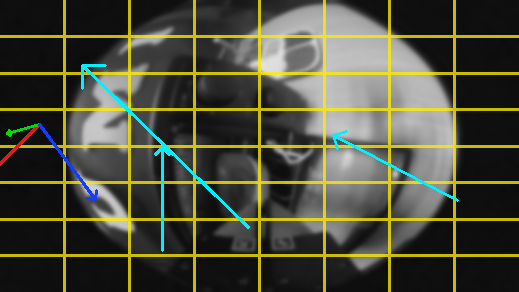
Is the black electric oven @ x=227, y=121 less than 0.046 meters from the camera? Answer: no
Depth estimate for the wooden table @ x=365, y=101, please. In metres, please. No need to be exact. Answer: around 0.11 meters
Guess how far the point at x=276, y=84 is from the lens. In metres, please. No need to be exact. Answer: around 0.14 meters
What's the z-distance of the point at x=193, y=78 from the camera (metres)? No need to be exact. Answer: around 0.08 meters
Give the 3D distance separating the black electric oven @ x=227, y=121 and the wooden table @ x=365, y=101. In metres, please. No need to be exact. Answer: around 0.17 meters
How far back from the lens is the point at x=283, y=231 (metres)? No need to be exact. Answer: around 0.08 meters
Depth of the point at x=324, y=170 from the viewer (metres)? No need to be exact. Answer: around 0.17 meters
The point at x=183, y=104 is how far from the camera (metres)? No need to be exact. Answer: around 0.08 meters
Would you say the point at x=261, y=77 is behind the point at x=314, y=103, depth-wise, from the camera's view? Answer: no
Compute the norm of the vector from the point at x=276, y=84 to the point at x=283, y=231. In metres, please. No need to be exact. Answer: around 0.17 meters
